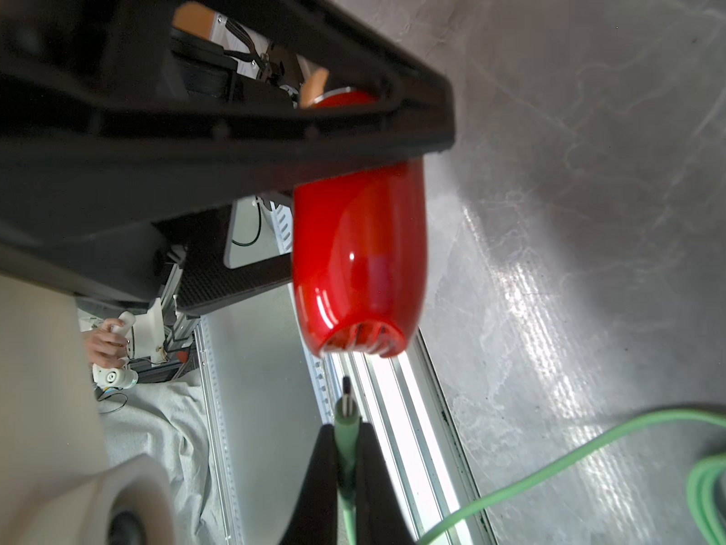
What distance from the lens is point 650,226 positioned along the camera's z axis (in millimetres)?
126

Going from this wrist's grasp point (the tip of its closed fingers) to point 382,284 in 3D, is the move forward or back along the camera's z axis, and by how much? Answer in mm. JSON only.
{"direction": "back", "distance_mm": 34}

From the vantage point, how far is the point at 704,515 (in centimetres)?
12.2

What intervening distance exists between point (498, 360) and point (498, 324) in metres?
0.018

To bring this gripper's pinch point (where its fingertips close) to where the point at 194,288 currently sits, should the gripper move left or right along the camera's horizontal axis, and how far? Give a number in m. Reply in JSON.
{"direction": "left", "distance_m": 0.055}

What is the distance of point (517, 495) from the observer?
172 mm

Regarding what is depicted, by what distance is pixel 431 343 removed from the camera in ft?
0.673

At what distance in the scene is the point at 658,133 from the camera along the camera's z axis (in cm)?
12.3

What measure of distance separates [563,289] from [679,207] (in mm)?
48

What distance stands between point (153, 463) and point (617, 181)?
186mm

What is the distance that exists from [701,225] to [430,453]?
0.180 metres

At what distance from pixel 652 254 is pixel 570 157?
0.049 metres

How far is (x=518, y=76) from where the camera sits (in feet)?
0.513

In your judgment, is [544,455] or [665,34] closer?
[665,34]

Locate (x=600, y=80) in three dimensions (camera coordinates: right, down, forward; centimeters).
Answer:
(10.1, -7.6, 13.3)

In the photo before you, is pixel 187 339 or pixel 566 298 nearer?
pixel 566 298

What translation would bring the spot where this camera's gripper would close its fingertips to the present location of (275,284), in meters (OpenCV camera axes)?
(-0.029, -0.045, 0.016)

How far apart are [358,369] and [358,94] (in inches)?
8.89

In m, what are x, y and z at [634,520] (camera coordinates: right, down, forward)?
(0.114, 0.097, 0.137)

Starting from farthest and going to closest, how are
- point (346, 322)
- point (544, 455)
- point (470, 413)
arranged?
point (470, 413) > point (544, 455) > point (346, 322)

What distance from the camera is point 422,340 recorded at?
0.212 meters

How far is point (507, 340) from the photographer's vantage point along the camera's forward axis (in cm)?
16.9

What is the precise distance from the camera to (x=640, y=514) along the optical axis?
0.135 m

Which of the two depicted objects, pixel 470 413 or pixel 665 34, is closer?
pixel 665 34

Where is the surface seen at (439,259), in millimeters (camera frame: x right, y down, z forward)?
(48, -8, 196)

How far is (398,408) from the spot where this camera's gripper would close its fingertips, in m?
0.147

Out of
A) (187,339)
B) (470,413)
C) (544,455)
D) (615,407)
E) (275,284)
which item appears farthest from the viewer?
(187,339)
